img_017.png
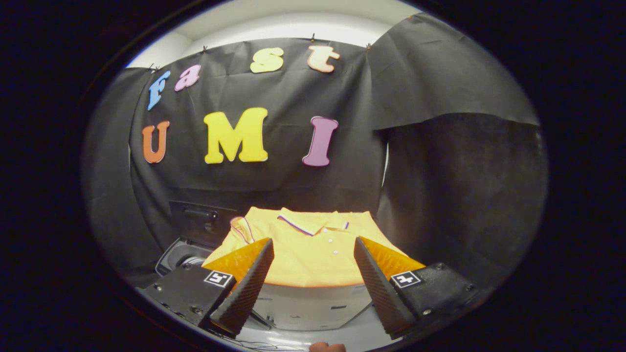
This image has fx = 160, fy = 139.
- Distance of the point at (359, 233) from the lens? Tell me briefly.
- The scene depth at the point at (359, 233) is 34.2 cm.
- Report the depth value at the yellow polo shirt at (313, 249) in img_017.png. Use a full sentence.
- From where the picture was taken, the yellow polo shirt at (313, 249) in img_017.png is about 29.2 cm away.
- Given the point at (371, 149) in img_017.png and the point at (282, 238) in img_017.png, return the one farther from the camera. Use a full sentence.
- Ranking the point at (371, 149) in img_017.png and the point at (282, 238) in img_017.png by depth, the farther comes out as the point at (371, 149) in img_017.png.
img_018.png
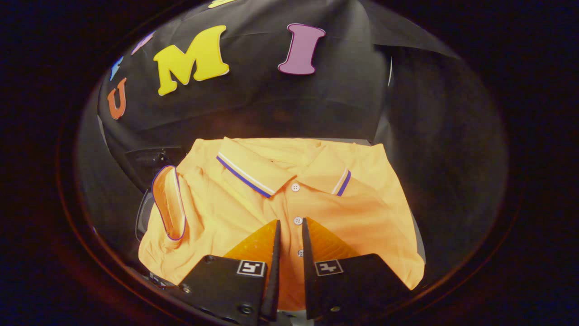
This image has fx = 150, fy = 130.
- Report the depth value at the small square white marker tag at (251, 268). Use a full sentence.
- From the viewpoint of this photo, the small square white marker tag at (251, 268) is 5.6 cm away.
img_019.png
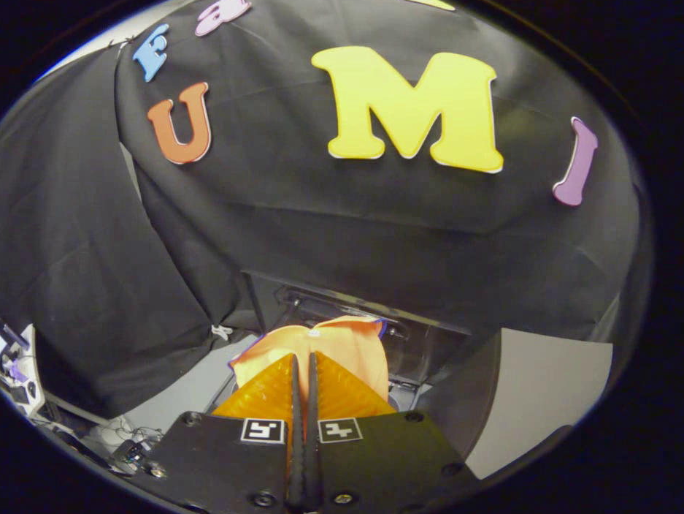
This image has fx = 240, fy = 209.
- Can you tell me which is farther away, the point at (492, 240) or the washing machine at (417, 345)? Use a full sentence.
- Seen from the camera, of the point at (492, 240) and the washing machine at (417, 345) the further one is the point at (492, 240).
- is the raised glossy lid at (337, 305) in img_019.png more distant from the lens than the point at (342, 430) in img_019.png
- Yes
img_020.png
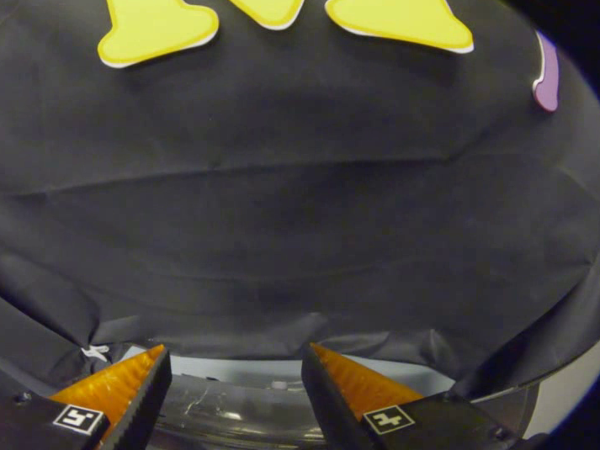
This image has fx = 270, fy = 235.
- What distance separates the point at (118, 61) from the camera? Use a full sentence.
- Seen from the camera, the point at (118, 61) lies at a depth of 18.5 cm.
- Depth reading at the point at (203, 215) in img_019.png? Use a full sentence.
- The camera is separated from the point at (203, 215) in img_019.png by 77.5 cm.
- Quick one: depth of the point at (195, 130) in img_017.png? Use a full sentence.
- The estimated depth of the point at (195, 130) in img_017.png from the camera is 64.1 cm.
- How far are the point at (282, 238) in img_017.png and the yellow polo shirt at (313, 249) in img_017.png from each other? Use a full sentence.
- The real-world distance between the point at (282, 238) in img_017.png and the yellow polo shirt at (313, 249) in img_017.png is approximately 7.7 cm.
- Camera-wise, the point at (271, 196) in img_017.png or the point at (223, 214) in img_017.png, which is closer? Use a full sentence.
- Of the point at (271, 196) in img_017.png and the point at (223, 214) in img_017.png, nearest the camera position is the point at (223, 214) in img_017.png.
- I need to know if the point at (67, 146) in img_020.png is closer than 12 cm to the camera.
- No
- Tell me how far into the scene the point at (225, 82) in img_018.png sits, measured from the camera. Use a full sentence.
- The point at (225, 82) in img_018.png sits 43.3 cm from the camera.
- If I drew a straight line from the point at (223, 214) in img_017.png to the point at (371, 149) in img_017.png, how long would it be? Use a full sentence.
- The segment joining the point at (223, 214) in img_017.png and the point at (371, 149) in img_017.png has a length of 76.1 cm.
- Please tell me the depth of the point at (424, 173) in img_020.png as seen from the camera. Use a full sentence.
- The estimated depth of the point at (424, 173) in img_020.png from the camera is 34.7 cm.
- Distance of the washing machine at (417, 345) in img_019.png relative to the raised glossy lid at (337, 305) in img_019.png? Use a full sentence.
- Measured point to point, the raised glossy lid at (337, 305) in img_019.png and the washing machine at (417, 345) in img_019.png are 14.7 cm apart.
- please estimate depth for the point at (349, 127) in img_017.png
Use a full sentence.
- The camera sees the point at (349, 127) in img_017.png at a depth of 81.6 cm.
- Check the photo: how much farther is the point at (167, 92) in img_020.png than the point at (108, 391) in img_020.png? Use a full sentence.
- Along the optical axis, the point at (167, 92) in img_020.png is offset behind the point at (108, 391) in img_020.png by 16.1 cm.
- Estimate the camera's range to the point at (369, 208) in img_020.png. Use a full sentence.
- The point at (369, 208) in img_020.png lies at roughly 39.2 cm from the camera.
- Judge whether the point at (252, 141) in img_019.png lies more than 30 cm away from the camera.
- Yes
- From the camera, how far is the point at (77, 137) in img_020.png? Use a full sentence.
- The picture puts the point at (77, 137) in img_020.png at a depth of 25.4 cm.
